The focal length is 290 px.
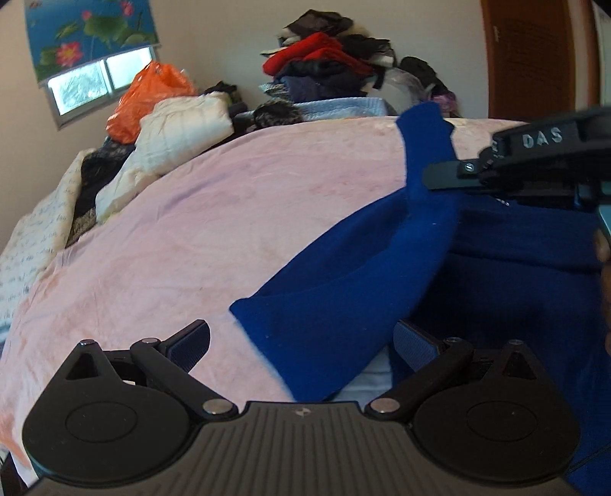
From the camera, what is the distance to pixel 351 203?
372mm

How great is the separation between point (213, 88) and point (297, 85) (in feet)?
4.330

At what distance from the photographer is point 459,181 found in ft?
0.507

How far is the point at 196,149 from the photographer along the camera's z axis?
0.692 meters

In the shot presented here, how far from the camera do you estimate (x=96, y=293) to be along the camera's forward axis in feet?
1.038

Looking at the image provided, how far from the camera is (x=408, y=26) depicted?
1600mm

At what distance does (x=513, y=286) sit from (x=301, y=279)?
0.665 ft

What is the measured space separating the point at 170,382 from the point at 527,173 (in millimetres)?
193

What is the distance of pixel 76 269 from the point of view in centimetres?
39.9

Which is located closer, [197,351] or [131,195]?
[197,351]

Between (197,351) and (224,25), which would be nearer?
(197,351)

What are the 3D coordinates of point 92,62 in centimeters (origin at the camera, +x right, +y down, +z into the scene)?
(-156.9, -142.2, 132.4)

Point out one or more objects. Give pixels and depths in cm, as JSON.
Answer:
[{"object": "pink blanket", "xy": [199, 237], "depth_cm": 37.8}]

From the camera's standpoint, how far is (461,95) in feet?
5.962

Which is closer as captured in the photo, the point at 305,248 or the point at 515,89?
the point at 305,248

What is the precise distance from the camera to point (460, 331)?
19.1cm

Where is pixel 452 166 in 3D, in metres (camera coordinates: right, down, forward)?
(0.095, -0.054, 0.157)

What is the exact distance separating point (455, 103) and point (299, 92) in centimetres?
120.9
